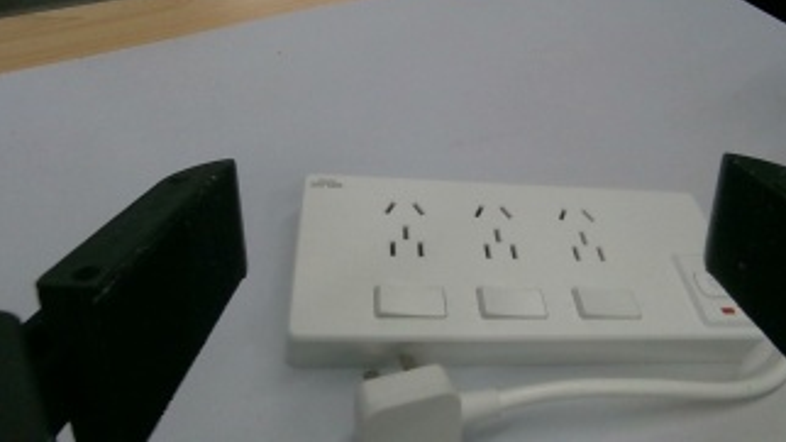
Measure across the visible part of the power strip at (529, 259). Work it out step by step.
Actual size ≈ 8.7 cm
Edge pixels: (529, 186), (529, 362)
Size in pixels = 362 - 186 = 176 px
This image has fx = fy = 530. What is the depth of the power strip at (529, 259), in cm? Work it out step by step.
Distance from the camera = focal length × actual size / size in pixels = 530 × 8.7 / 176 = 26.2 cm
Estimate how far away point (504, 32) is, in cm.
43.3
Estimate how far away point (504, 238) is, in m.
0.251
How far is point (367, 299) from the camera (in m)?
0.218
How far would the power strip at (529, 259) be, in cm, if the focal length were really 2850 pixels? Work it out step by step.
Distance from the camera = focal length × actual size / size in pixels = 2850 × 8.7 / 176 = 140.9 cm
